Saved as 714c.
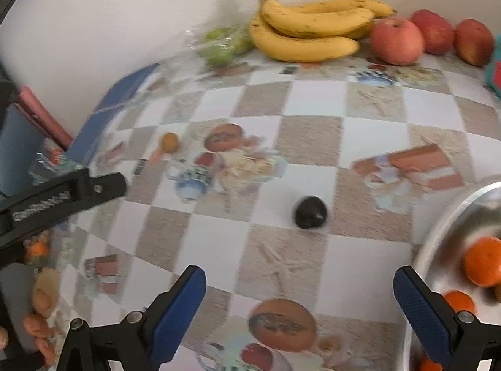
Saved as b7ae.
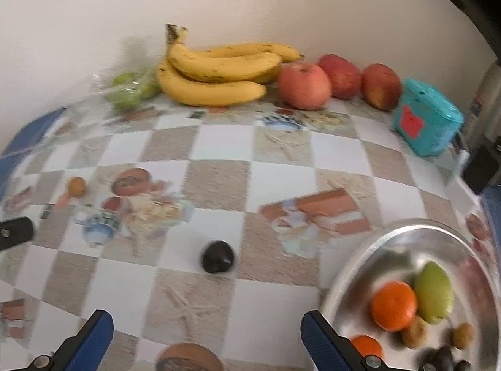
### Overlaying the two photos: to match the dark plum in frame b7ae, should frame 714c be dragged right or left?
Left.

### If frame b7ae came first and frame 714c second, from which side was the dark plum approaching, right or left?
Left.

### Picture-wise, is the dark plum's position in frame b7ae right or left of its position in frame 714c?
Left.

